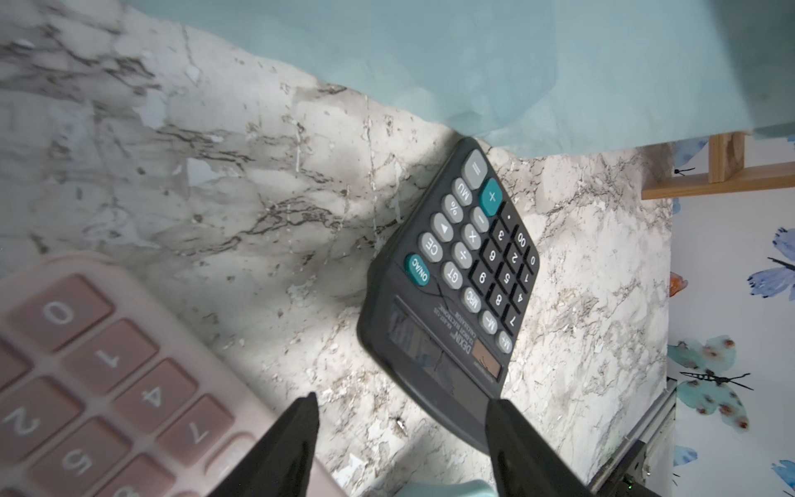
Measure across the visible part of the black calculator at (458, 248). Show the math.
Actual span ≈ 13.0 cm
Edges: (416, 401), (485, 156)
Span in the image = sqrt((485 - 416)^2 + (401 - 156)^2) = 255 px
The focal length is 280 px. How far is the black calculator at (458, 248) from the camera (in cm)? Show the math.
Depth = focal length * actual span / span in the image = 280 * 13.0 / 255 = 14.3 cm
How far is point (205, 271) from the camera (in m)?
0.109
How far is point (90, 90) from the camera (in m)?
0.090
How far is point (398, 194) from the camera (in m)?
0.158
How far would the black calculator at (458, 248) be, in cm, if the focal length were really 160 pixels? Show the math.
Depth = focal length * actual span / span in the image = 160 * 13.0 / 255 = 8.2 cm
